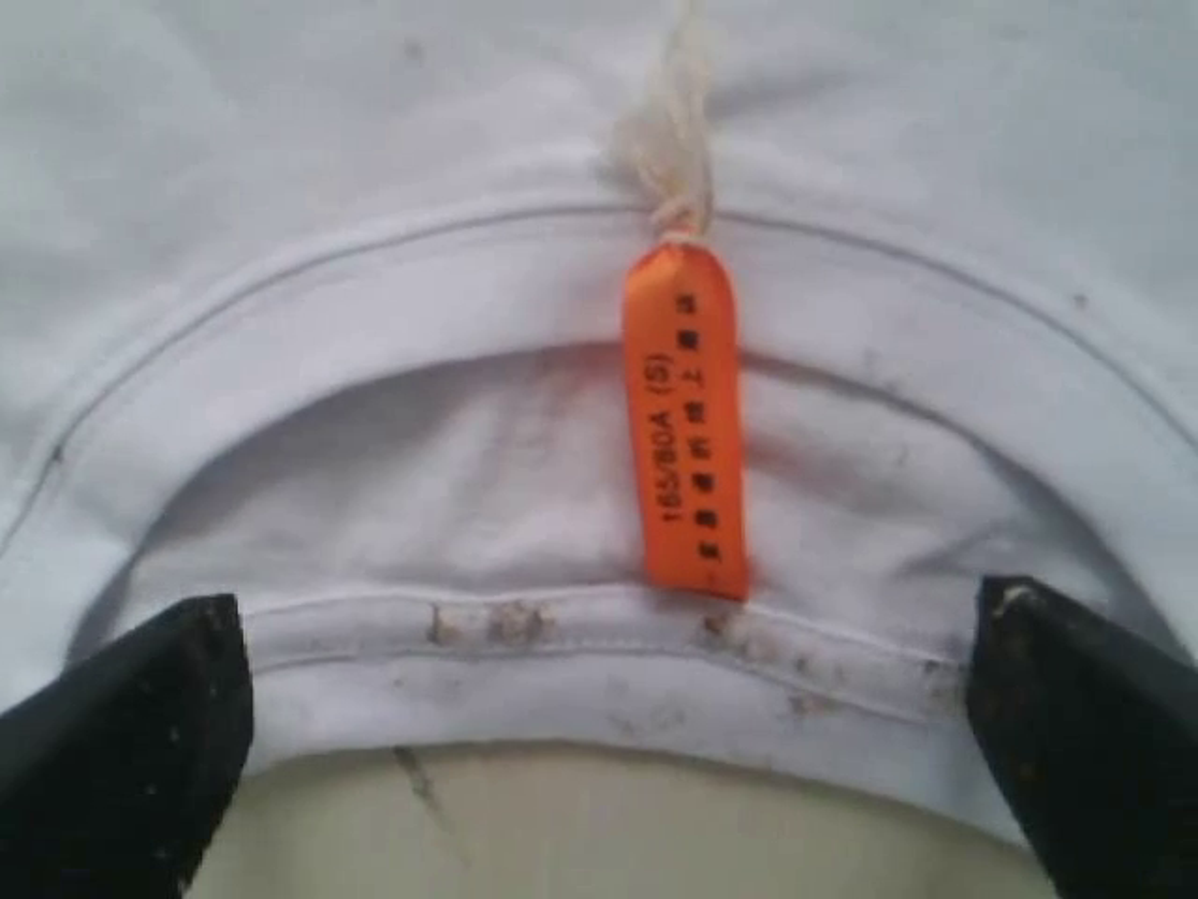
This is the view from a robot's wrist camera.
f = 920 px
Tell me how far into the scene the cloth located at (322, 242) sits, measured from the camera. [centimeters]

approximately 12.6 cm

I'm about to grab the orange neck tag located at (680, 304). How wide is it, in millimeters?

approximately 14 mm

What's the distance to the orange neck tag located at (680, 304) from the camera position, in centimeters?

approximately 11.7 cm

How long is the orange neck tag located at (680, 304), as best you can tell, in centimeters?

approximately 4.8 cm

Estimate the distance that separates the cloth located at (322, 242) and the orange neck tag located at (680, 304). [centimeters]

approximately 5.0 cm

